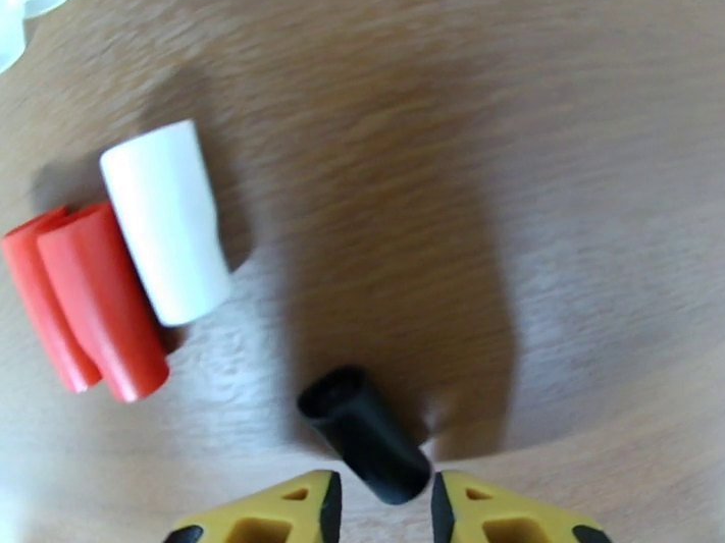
Relative to the end effector, the white cap at pixel (157, 180) falls on the left.
The distance from the fingertips to the black cap at pixel (344, 405) is 2.7 centimetres.
